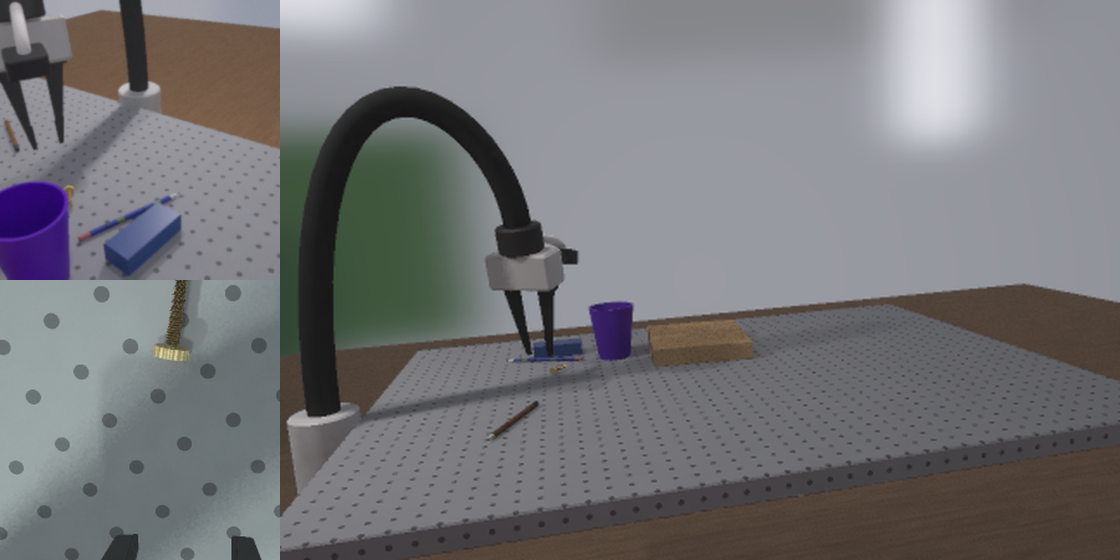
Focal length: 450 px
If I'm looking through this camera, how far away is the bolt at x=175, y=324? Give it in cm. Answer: about 17.5 cm
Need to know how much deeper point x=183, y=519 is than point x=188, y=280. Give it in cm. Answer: about 3.0 cm
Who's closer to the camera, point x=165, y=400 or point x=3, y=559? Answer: point x=165, y=400
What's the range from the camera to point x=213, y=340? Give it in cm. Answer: about 18.3 cm
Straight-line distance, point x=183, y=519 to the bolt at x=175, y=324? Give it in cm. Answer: about 8.8 cm
